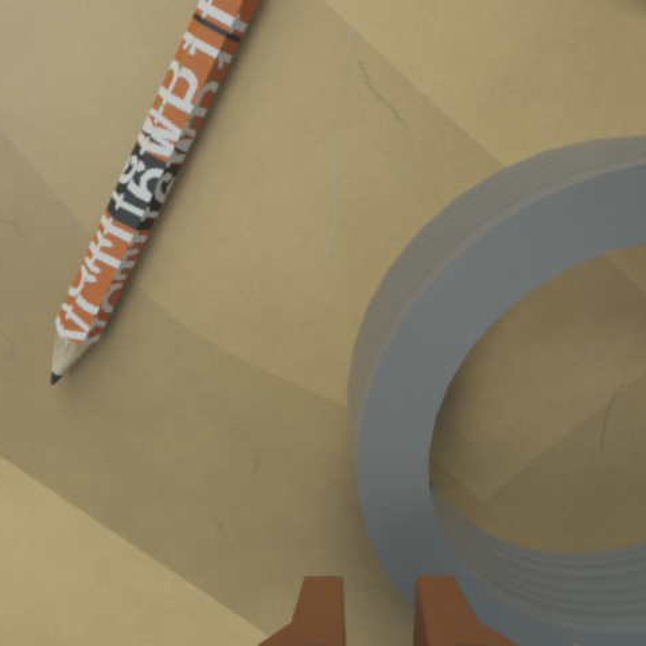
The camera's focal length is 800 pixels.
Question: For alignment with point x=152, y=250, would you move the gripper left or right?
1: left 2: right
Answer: 1: left

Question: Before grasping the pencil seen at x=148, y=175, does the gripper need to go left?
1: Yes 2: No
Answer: 1: Yes

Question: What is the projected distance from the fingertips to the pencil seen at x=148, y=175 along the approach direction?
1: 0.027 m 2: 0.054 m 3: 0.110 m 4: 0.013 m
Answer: 1: 0.027 m

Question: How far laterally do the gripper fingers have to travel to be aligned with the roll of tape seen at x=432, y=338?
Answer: 0.008 m to the right

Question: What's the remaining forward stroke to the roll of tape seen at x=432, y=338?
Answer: 0.011 m

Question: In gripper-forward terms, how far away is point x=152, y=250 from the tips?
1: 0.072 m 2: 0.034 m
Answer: 2: 0.034 m

